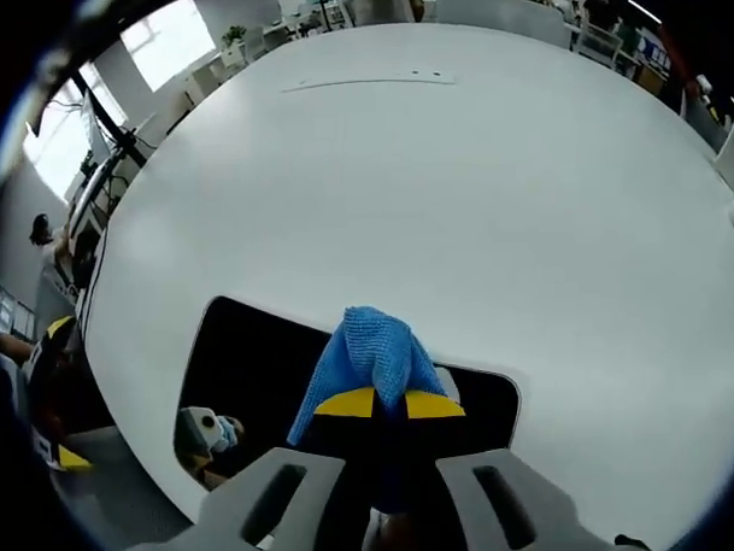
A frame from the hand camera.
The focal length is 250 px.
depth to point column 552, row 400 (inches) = 4.3
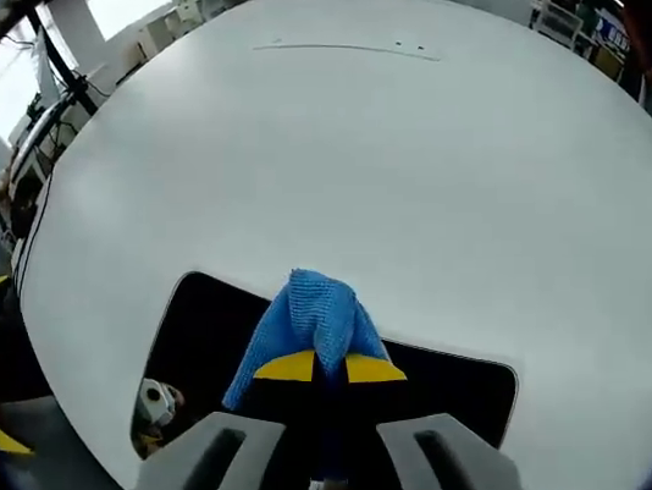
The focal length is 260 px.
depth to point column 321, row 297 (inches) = 4.1
